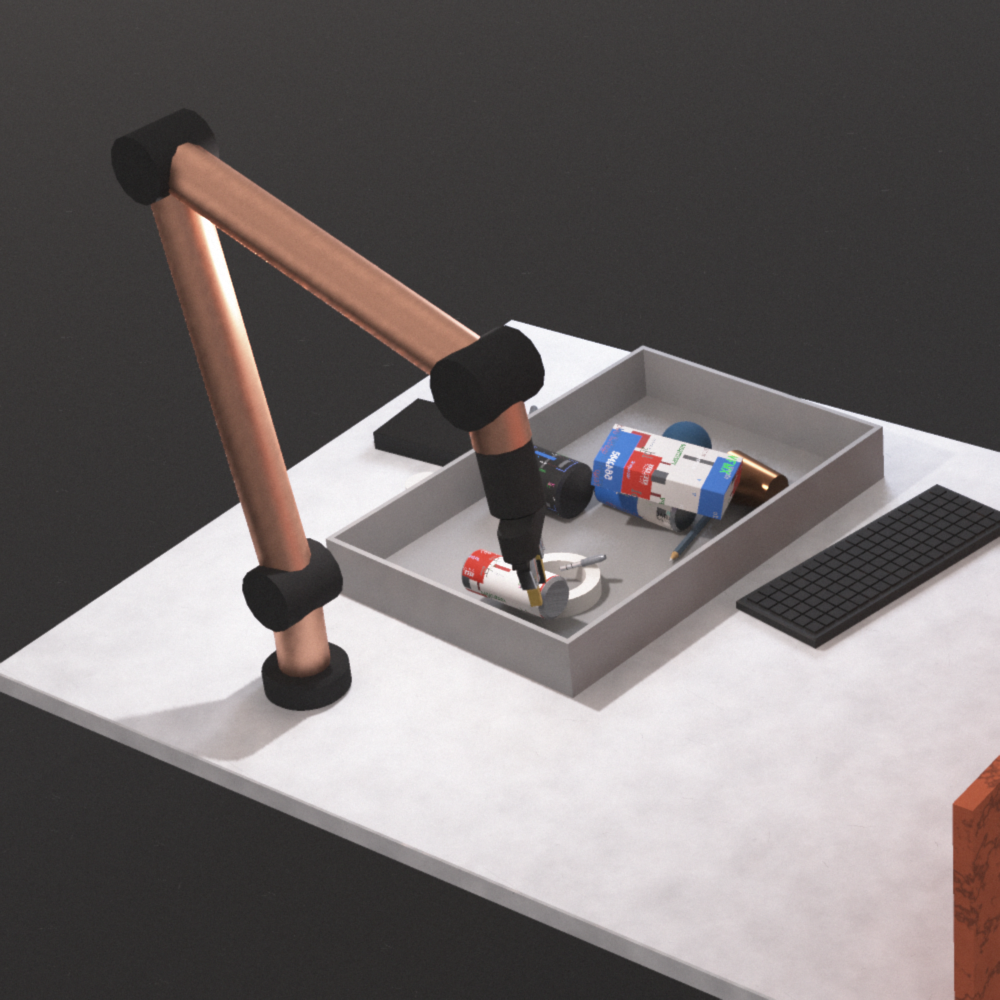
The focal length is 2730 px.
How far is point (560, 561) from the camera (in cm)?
333.9
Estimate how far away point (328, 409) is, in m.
5.074
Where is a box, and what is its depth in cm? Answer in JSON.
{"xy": [667, 471], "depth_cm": 334.7}
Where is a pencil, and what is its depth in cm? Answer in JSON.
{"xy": [690, 537], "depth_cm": 338.4}
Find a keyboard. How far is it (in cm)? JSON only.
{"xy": [873, 566], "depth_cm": 327.9}
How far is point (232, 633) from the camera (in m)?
3.315
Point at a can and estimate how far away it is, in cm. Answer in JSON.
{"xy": [505, 586], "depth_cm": 323.1}
